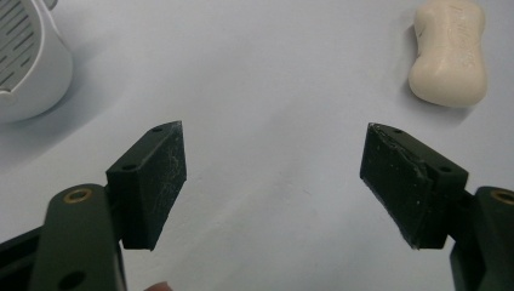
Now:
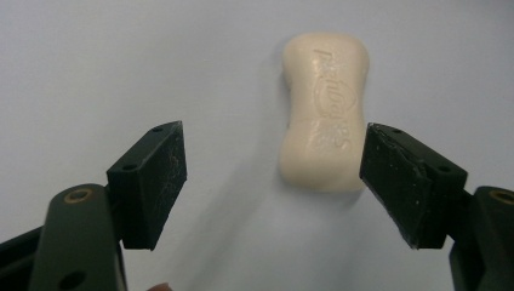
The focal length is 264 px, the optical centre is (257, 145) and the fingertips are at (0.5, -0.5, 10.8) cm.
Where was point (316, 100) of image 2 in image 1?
[449, 35]
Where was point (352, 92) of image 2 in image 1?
[476, 35]
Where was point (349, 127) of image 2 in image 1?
[474, 56]
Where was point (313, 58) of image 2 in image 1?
[447, 10]
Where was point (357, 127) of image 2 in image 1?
[478, 57]
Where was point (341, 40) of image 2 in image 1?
[469, 3]
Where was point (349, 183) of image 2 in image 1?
[472, 96]
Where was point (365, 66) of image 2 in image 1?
[483, 23]
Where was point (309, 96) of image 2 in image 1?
[443, 33]
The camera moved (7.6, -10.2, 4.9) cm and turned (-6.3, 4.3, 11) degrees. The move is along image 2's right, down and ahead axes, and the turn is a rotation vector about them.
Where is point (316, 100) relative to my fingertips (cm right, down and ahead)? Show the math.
In image 1: (449, 35)
Lens distortion: small
Corrected for the turn = (449, 35) rotated by (6.3, -4.3, -11) degrees = (404, -28)
Disparity in y = -28 - 100 = -128 px
Pixels from centre = -28 - 145 = -173 px
Depth = (focal length × move down - pixels from centre × move ahead) / disparity = (264 × (-10.2) - (-173) × 4.9) / (-128) = (-2692.8 - (-847.7)) / (-128) = -1845.1 / (-128) = 14.4 cm
Right of the camera = (x - centre x) × depth / focal length = (316 - 257) × 14.4 / 264 = 3.2 cm
Down from the camera = (y - centre y) × depth / focal length = (100 - 145) × 14.4 / 264 = -2.5 cm
Offset = (right, down, depth) - fingertips = (3.2, -2.5, 14.4) - (0.5, -0.5, 10.8) = (2.7, -2.0, 3.6) cm
Between the fingers? no
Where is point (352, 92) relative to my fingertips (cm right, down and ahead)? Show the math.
In image 1: (476, 35)
Lens distortion: small
Corrected for the turn = (476, 35) rotated by (6.3, -4.3, -11) degrees = (429, -33)
Disparity in y = -33 - 92 = -125 px
Pixels from centre = -33 - 145 = -178 px
Depth = (focal length × move down - pixels from centre × move ahead) / disparity = (264 × (-10.2) - (-178) × 4.9) / (-125) = (-2692.8 - (-872.2)) / (-125) = -1820.6 / (-125) = 14.6 cm
Right of the camera = (x - centre x) × depth / focal length = (352 - 257) × 14.6 / 264 = 5.3 cm
Down from the camera = (y - centre y) × depth / focal length = (92 - 145) × 14.6 / 264 = -2.9 cm
Offset = (right, down, depth) - fingertips = (5.3, -2.9, 14.6) - (0.5, -0.5, 10.8) = (4.8, -2.4, 3.8) cm
Between the fingers? no
